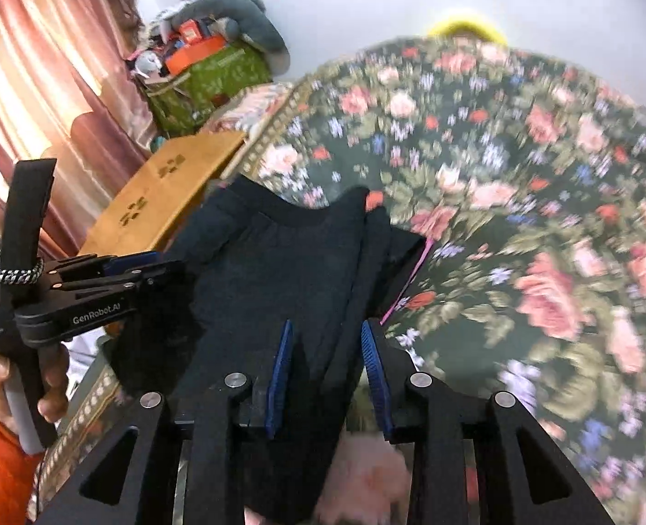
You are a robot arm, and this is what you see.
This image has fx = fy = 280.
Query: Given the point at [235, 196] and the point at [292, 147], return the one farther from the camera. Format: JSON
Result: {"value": "point at [292, 147]"}
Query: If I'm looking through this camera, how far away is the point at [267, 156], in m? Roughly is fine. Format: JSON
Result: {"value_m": 0.34}
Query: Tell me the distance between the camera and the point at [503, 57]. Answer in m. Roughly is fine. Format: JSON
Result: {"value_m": 0.27}
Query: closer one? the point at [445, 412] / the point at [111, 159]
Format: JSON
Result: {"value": "point at [445, 412]"}
